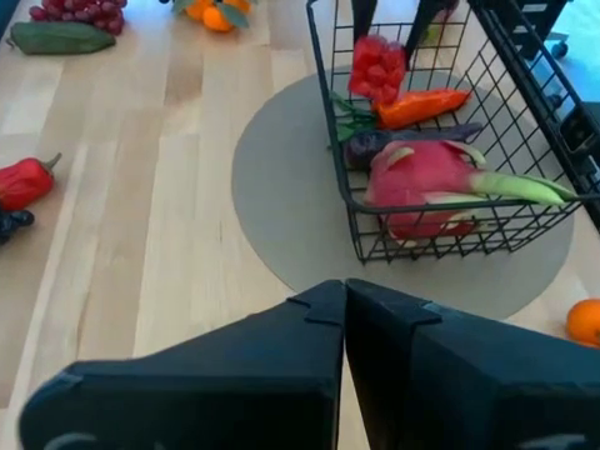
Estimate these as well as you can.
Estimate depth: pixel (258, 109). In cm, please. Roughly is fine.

About 51 cm.

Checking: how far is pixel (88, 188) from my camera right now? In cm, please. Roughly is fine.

44 cm, roughly.

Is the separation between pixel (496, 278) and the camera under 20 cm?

nope

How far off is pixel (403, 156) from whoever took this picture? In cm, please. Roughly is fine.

34 cm from the camera.

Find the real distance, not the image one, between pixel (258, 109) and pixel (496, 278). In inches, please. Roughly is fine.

It comes to 13 in.

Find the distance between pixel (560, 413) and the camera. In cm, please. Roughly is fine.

The camera is 4 cm from pixel (560, 413).

